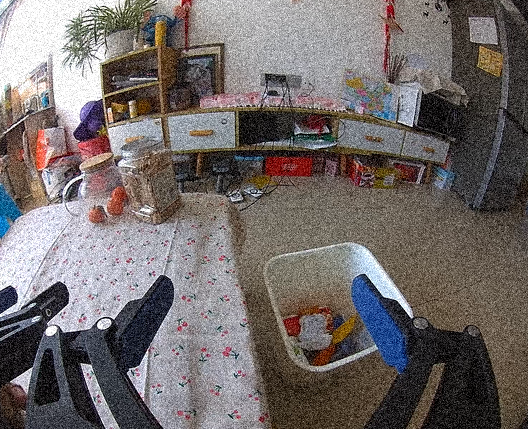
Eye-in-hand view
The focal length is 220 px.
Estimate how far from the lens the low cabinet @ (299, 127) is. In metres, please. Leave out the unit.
1.153
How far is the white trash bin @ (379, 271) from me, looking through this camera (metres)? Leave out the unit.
0.364
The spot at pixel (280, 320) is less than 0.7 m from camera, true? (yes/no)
Yes
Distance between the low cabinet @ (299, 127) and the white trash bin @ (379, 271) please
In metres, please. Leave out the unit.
0.989
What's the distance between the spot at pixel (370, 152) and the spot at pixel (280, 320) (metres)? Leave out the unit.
1.201
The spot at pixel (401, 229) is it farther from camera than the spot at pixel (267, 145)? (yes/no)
No
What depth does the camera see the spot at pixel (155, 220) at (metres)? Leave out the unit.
0.375
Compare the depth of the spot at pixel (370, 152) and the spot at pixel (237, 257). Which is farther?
spot at pixel (370, 152)
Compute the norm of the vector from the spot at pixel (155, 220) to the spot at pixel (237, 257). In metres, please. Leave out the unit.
0.174
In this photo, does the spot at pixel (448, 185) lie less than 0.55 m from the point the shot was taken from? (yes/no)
No
